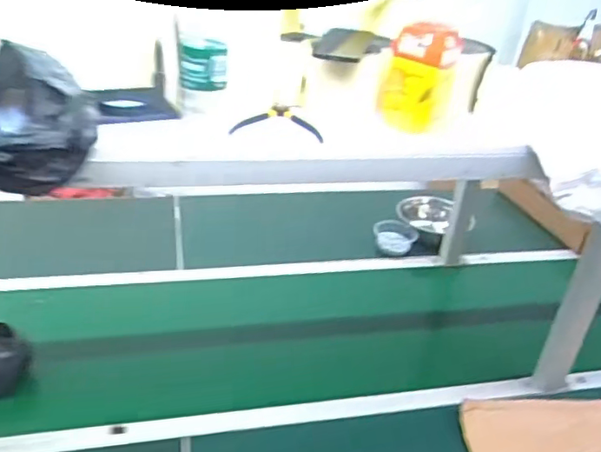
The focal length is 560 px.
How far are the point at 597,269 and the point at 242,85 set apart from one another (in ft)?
2.127

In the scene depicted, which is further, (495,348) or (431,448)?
(495,348)

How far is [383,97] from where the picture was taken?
2.678ft

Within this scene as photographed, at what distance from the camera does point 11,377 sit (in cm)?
95.4

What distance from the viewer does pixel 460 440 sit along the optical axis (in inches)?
34.94

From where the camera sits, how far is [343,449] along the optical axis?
0.980 meters

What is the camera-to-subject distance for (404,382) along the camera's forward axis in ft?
5.777

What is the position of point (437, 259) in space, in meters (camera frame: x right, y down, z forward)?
(0.342, 0.084, 1.401)

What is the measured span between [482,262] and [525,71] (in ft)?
2.001

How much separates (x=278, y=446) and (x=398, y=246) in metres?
0.586

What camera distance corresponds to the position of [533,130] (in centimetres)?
86.5

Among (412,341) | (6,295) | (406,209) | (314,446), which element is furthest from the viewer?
(412,341)

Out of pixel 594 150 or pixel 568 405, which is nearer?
pixel 594 150

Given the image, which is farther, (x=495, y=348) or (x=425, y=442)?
(x=495, y=348)

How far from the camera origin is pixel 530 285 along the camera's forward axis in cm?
142.4

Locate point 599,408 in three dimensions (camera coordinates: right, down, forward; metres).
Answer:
(0.531, 0.325, 0.996)

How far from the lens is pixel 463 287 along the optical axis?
5.139 ft

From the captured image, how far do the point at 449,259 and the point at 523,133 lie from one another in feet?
1.840

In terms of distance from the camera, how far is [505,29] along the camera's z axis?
1.133 meters

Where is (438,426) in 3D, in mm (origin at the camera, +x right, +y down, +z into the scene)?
(216, 315, 882)

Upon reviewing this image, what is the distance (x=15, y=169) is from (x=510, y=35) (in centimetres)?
95.4

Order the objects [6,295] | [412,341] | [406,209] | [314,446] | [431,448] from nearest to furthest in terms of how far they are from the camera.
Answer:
[431,448]
[314,446]
[6,295]
[406,209]
[412,341]

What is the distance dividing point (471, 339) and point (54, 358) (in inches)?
43.11
